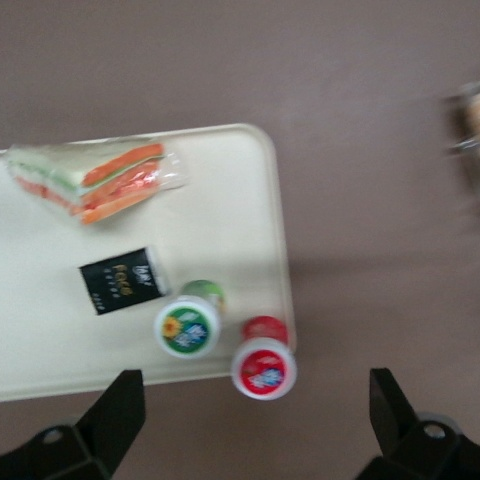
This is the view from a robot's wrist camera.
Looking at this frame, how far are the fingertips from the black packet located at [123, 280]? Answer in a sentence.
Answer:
That's about 27.7 cm.
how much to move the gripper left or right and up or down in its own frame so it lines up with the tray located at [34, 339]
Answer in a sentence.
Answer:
It's 26.9 cm to the left and 9.0 cm down in the gripper's frame.
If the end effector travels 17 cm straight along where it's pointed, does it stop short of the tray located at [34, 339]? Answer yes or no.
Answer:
yes
